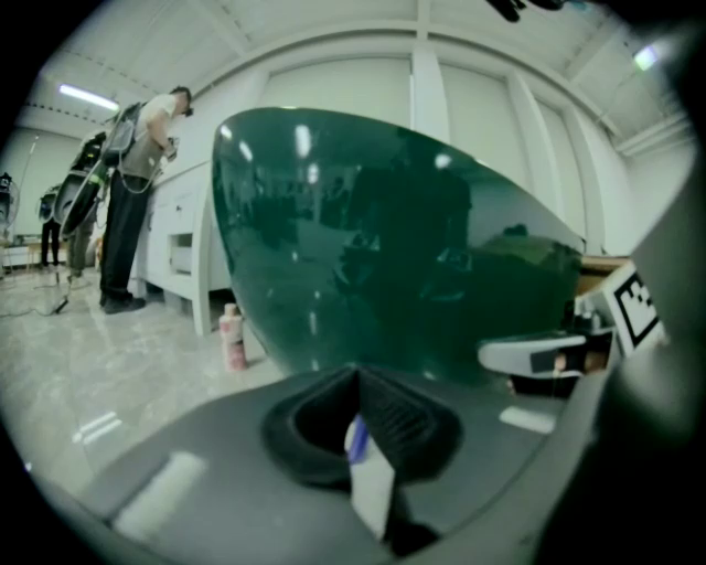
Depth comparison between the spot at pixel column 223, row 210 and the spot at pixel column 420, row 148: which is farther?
The spot at pixel column 223, row 210.
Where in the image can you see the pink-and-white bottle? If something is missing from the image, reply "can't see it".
column 232, row 338
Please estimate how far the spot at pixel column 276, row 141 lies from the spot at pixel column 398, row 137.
16.5cm.
